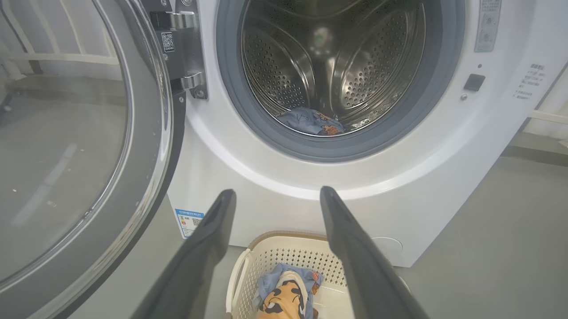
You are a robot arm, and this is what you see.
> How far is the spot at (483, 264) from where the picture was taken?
0.603 m.
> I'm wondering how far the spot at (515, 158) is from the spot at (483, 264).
0.980 m.
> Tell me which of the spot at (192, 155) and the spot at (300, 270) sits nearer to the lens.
The spot at (192, 155).
